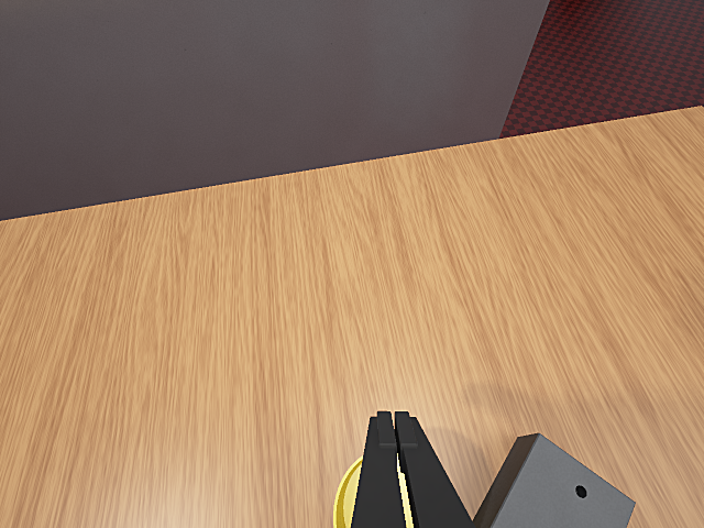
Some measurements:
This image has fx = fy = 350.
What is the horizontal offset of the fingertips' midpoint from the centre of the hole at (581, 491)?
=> 78 millimetres
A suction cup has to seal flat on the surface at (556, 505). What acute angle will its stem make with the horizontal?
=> 90 deg
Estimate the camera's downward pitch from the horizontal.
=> 60 deg
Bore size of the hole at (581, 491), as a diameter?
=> 4 millimetres
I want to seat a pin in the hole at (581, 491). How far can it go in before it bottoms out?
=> 8 millimetres
